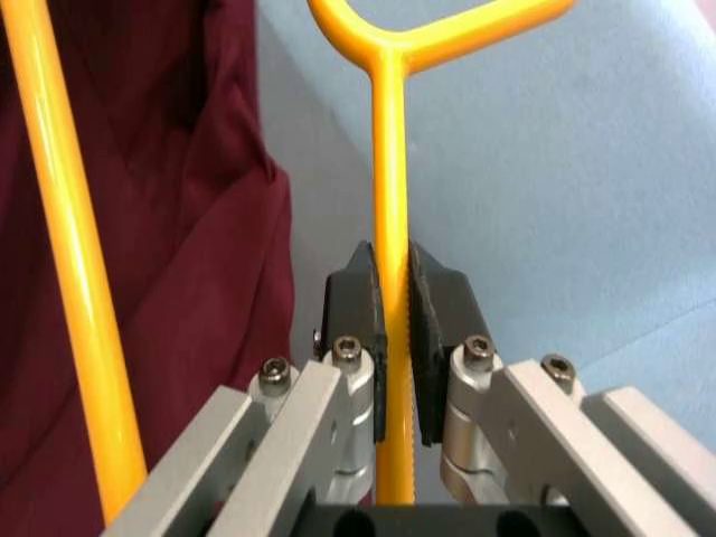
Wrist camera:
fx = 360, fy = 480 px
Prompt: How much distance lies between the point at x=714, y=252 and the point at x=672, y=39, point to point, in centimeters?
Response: approx. 17.9 centimeters

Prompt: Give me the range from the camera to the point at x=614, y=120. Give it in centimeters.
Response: approx. 41.0 centimeters

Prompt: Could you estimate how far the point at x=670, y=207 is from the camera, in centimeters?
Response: approx. 40.5 centimeters

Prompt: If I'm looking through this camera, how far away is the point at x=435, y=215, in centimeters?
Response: approx. 53.2 centimeters

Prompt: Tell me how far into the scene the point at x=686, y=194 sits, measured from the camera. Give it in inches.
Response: approx. 15.6 inches

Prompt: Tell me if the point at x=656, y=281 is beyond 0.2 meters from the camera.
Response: yep

